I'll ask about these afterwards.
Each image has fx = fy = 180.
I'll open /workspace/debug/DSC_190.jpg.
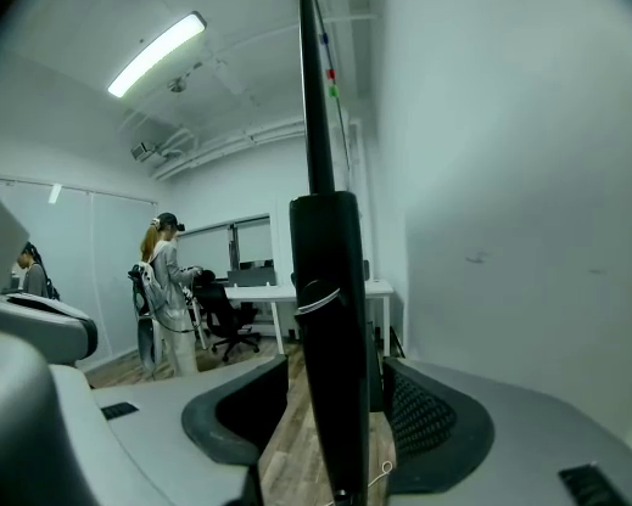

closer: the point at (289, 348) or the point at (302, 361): the point at (302, 361)
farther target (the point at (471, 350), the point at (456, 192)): the point at (456, 192)
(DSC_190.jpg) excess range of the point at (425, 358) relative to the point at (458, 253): 35.1 centimeters
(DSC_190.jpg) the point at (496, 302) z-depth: 39.7 centimeters
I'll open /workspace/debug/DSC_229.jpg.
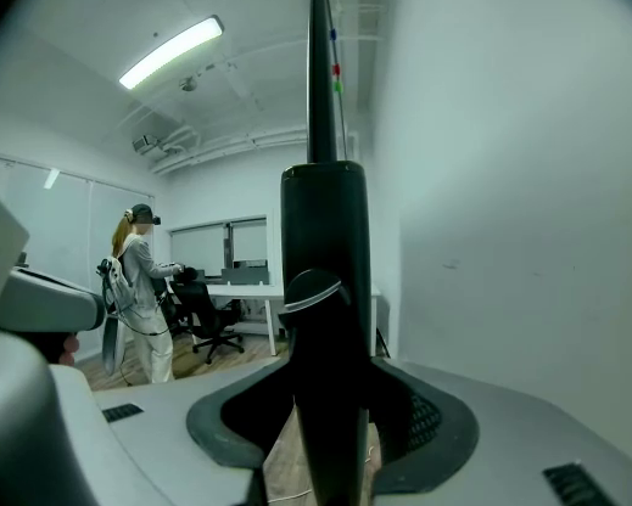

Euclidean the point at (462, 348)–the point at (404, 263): 83.4 centimeters
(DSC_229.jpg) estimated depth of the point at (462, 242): 58.1 centimeters
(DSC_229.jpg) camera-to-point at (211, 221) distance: 287.0 centimeters
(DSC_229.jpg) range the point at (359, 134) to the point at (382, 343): 306.8 centimeters
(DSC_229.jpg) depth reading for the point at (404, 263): 130.6 centimeters
